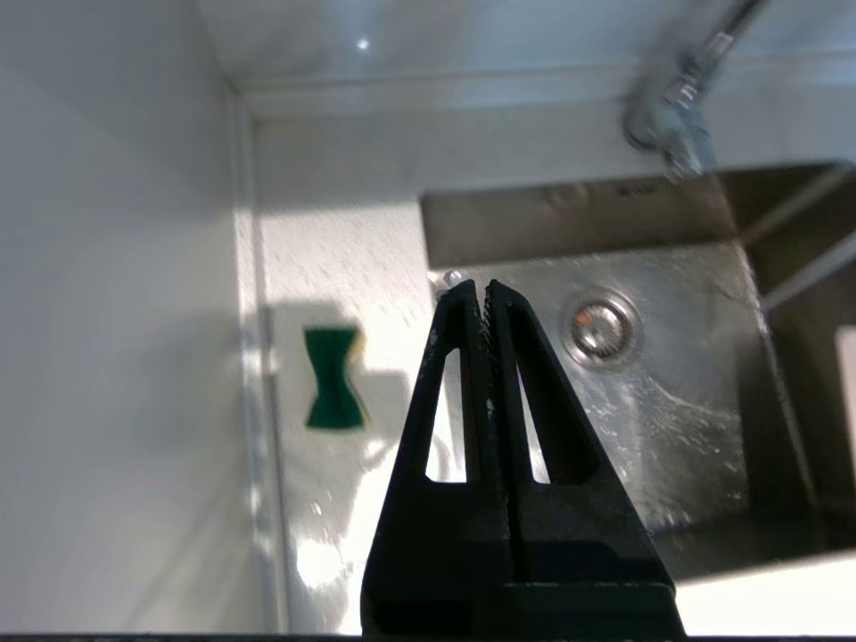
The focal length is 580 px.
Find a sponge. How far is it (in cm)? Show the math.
Location: (332, 376)
Edges: (331, 326), (336, 430)
Size in pixels = √((336 − 331)² + (430 − 326)²) = 104 px
Real size ≈ 9.3 cm
Depth = focal length × real size / size in pixels = 580 × 9.3 / 104 = 51.9 cm
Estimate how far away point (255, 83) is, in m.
0.542
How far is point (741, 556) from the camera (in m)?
0.575
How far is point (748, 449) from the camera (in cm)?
75.7
